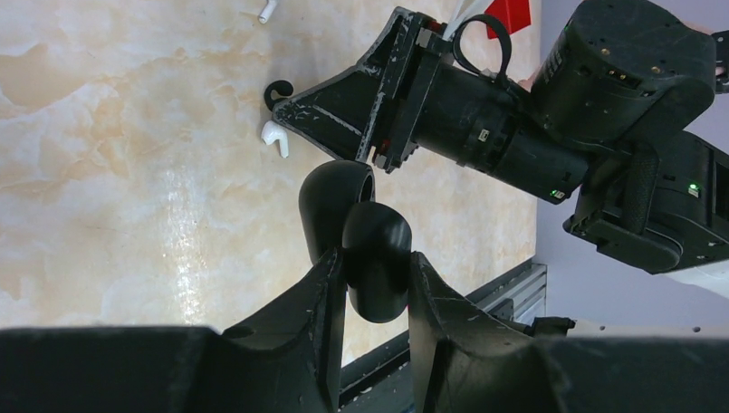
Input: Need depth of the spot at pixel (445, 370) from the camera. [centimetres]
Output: Around 6.3 cm
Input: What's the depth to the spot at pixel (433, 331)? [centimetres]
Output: Around 7.5 cm
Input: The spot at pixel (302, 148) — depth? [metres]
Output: Around 0.329 m
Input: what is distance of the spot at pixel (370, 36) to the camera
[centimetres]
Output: Around 38.6 cm
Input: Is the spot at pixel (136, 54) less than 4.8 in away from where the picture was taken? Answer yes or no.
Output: No
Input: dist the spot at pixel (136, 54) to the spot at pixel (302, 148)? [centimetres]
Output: Around 13.3 cm
